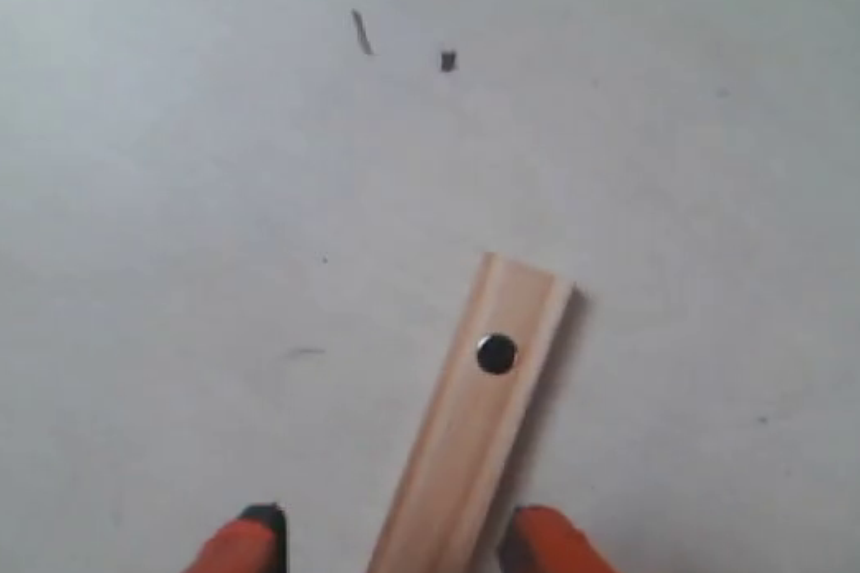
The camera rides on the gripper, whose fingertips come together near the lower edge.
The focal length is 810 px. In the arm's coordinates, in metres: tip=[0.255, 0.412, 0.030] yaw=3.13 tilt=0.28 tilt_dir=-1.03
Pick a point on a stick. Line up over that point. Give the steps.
Stick: at (460, 466)
Going straight down, the gripper lands at: (422, 506)
Offset right in the image ~ 0.007 m
Offset up in the image ~ 0.008 m
Image right, in the arm's axes = (cos(yaw), sin(yaw)) = (cos(3.13), sin(3.13)) = (-1.000, 0.012)
Image up, in the arm's axes = (-sin(yaw), cos(yaw)) = (-0.012, -1.000)
Move = offset right * image right + offset up * image up = 0.007 * (-1.000, 0.012) + 0.008 * (-0.012, -1.000) = (-0.007, -0.008) m
Target = tip + move = (0.255, 0.412) + (-0.007, -0.008) = (0.248, 0.404) m
Length of the move = sqrt((-0.007)**2 + (-0.008)**2) = 0.011 m
Lined up to begin with (within 0.02 m)? 0.011 < 0.02, so yes
